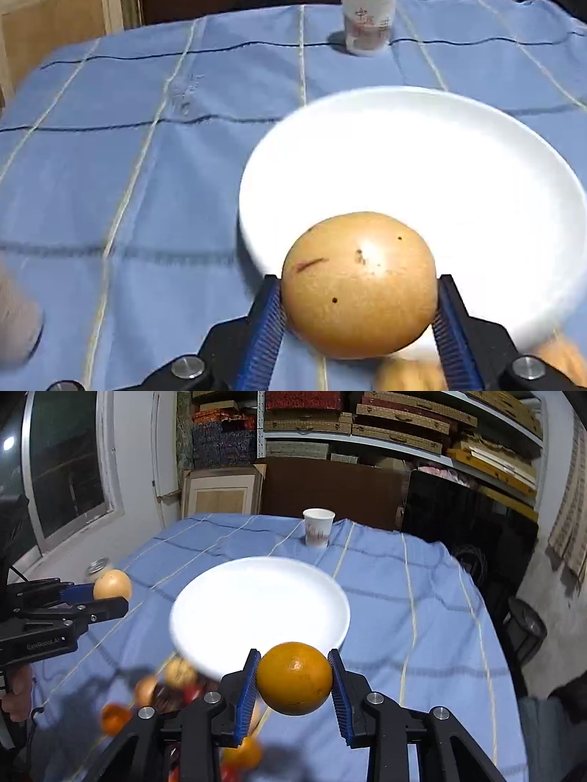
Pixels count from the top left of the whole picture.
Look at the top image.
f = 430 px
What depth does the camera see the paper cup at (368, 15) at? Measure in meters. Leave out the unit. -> 0.47
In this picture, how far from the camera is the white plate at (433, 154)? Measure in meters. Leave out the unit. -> 0.37
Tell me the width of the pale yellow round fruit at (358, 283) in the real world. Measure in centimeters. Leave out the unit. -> 4
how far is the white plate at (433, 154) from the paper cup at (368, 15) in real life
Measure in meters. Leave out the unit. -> 0.20
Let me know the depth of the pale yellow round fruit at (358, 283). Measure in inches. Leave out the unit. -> 4
